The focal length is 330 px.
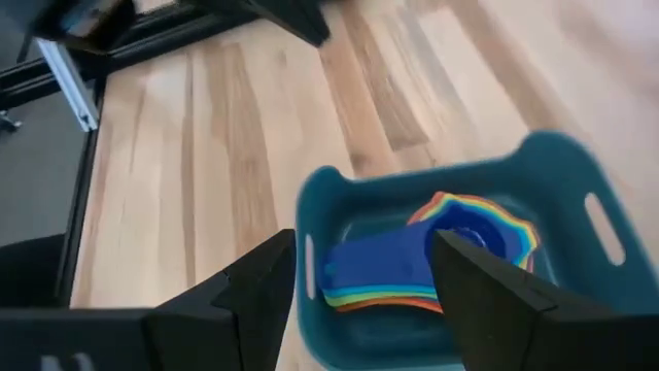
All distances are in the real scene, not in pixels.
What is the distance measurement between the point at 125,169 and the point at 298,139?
0.224 m

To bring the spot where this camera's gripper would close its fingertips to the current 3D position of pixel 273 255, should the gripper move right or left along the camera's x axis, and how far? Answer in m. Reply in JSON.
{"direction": "left", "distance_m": 0.026}

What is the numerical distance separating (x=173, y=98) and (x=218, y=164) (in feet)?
0.483

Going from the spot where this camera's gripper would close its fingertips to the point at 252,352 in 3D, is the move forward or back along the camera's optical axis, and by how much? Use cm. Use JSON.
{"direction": "back", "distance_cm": 4.2}

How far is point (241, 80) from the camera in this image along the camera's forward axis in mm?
439

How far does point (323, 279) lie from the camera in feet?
0.765

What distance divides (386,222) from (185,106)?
1.019ft

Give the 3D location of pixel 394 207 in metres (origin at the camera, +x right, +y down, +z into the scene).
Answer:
(0.055, 0.018, 0.300)

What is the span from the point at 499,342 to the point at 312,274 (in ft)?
0.591

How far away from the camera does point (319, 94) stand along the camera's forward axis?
397 mm

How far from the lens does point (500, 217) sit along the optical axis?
0.213 meters

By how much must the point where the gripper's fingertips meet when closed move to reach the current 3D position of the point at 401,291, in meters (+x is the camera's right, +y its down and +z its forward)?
(0.031, 0.045, 0.097)

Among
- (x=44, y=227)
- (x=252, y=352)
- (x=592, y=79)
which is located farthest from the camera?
(x=44, y=227)

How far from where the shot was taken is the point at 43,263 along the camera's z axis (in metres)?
0.368

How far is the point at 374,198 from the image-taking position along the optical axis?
29.2 cm

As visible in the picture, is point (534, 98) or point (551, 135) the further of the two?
point (534, 98)

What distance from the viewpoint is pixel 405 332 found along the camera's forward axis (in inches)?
10.01

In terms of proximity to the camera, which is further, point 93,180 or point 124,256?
point 93,180

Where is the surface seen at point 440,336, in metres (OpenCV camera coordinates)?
(0.079, 0.110, 0.246)

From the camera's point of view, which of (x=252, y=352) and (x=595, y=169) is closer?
(x=252, y=352)

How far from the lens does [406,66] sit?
388mm

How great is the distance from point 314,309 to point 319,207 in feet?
0.266

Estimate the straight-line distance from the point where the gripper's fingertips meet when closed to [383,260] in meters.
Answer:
0.114

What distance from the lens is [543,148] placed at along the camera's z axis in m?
0.235

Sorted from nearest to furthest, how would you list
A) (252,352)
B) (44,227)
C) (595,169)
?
1. (252,352)
2. (595,169)
3. (44,227)

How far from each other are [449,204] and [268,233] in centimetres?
17.8

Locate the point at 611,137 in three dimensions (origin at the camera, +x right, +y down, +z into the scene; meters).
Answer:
(0.249, -0.045, 0.298)
